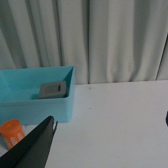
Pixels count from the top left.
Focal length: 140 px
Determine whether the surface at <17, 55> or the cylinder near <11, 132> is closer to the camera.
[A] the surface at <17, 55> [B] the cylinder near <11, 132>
[B] the cylinder near <11, 132>
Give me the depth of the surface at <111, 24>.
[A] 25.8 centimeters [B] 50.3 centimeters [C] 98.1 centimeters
[B] 50.3 centimeters
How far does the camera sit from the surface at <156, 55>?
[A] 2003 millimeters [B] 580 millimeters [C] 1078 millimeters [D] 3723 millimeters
[B] 580 millimeters
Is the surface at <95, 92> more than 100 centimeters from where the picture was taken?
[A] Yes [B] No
[B] No
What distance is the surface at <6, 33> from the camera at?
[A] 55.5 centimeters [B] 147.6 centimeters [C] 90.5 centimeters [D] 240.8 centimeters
[A] 55.5 centimeters
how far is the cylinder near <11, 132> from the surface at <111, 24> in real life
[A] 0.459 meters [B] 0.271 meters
[A] 0.459 meters
